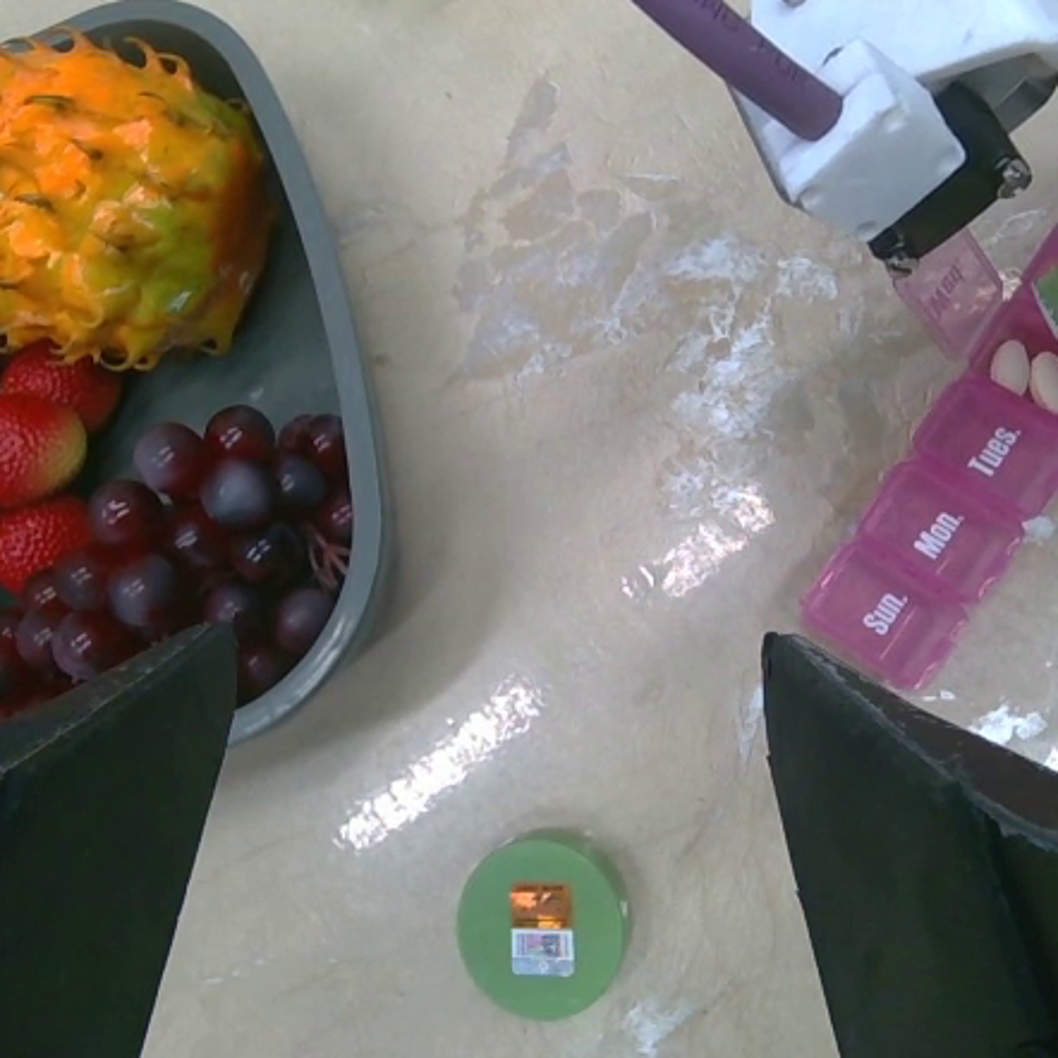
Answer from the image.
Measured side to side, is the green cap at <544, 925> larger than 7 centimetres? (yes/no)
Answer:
no
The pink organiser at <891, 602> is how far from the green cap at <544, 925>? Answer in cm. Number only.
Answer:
13.4
